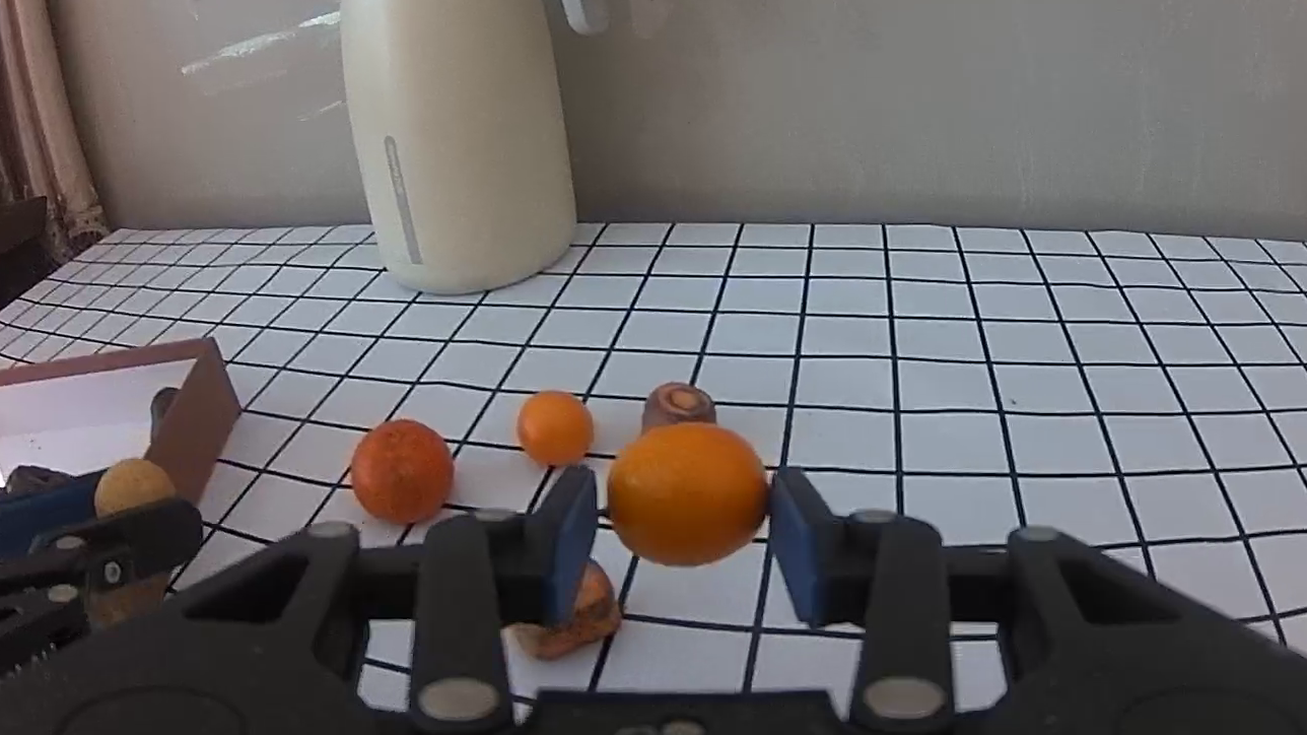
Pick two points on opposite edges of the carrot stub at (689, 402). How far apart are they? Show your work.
Physical size ≈ 2.7 cm
Edges: (645, 407), (713, 400)
Size in pixels = √((713 − 645)² + (407 − 400)²) = 68 px
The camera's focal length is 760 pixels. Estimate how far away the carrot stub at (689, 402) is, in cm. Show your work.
Distance = focal length × physical size ÷ size in pixels = 760 × 2.7 ÷ 68 = 30.2 cm
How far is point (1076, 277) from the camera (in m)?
0.408
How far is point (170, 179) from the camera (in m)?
0.639
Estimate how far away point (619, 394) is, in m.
0.353
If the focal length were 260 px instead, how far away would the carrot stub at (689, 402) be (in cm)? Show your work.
Distance = focal length × physical size ÷ size in pixels = 260 × 2.7 ÷ 68 = 10.3 cm
